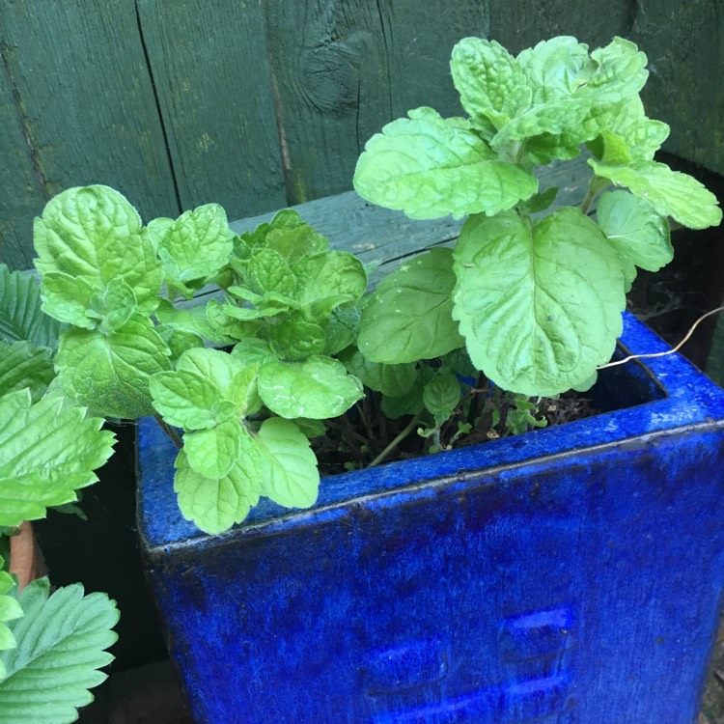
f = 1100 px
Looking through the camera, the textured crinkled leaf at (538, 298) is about 46.9 centimetres away.
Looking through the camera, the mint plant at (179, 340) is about 49.7 centimetres away.
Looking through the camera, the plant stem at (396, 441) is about 55.3 centimetres away.
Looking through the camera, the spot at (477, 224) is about 48.1 centimetres away.
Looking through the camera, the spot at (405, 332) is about 50.1 centimetres away.
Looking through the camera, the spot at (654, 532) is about 53.3 centimetres away.
